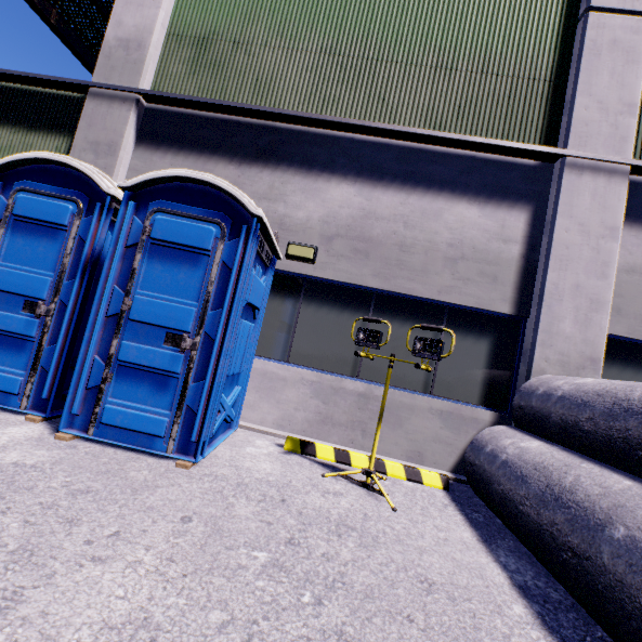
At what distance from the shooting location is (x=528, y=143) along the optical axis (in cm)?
557

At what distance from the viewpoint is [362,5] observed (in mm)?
6066

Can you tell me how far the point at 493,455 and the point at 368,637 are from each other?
9.03 feet

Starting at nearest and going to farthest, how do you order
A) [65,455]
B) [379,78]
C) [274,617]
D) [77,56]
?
[274,617] → [65,455] → [379,78] → [77,56]

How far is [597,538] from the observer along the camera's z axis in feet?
7.35

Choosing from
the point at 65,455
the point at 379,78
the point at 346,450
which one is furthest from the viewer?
the point at 379,78

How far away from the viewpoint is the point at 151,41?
6.08 m

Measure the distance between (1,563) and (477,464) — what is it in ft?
14.0

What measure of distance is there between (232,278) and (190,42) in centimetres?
553

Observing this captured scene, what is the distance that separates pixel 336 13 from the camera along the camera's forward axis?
6090mm

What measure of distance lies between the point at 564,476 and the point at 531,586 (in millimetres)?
863

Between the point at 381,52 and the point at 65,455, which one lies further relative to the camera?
the point at 381,52

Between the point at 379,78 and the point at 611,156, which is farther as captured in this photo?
the point at 379,78

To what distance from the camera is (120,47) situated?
611 centimetres

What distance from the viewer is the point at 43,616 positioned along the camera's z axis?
1.50 metres

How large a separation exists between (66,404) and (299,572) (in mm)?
2825

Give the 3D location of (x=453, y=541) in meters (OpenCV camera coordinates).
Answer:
(1.16, 1.94, 3.06)

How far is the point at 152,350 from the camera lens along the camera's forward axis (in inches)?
137

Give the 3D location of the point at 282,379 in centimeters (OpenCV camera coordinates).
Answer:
(-62, 93, 547)

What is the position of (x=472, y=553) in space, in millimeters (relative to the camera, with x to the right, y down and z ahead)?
(1272, 1956, 2923)

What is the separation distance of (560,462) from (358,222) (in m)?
4.12

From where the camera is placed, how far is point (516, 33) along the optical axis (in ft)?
19.0

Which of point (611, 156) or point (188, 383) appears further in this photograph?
point (611, 156)
